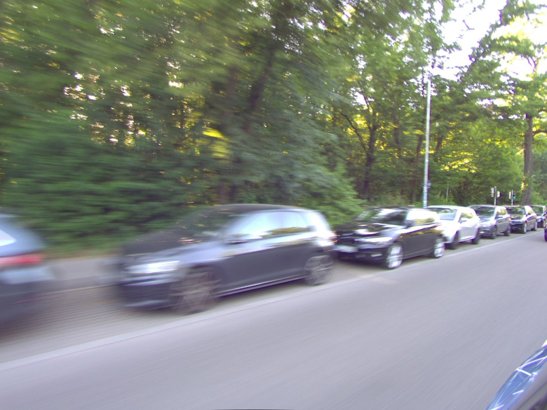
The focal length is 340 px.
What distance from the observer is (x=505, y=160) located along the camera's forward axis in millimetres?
43930

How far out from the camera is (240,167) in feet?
36.7

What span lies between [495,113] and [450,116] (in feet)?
9.98

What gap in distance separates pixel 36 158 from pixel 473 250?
1279 cm

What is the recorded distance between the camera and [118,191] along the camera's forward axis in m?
8.55

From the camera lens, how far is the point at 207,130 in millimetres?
10814

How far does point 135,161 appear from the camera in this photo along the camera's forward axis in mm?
8616

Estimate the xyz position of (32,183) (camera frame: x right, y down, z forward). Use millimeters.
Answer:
(-5607, -479, 7574)

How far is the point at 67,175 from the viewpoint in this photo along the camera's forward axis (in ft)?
25.8

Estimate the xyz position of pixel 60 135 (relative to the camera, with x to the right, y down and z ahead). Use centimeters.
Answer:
(-495, -155, 761)

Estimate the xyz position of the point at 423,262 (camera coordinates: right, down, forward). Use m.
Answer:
(3.81, 1.42, 8.94)

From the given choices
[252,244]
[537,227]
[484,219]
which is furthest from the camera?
[537,227]

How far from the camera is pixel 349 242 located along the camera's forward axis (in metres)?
8.19

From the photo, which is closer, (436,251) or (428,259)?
(428,259)

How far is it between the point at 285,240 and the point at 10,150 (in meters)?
6.72

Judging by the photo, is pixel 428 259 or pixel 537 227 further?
pixel 537 227

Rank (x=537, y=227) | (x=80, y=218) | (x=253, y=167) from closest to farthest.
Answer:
(x=80, y=218), (x=253, y=167), (x=537, y=227)

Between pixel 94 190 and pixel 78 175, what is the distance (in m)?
0.54

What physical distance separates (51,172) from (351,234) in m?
7.16

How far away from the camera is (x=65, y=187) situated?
7.77 metres

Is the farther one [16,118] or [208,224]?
[16,118]

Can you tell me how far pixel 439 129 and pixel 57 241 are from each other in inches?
832

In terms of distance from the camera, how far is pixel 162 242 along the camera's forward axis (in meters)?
4.79
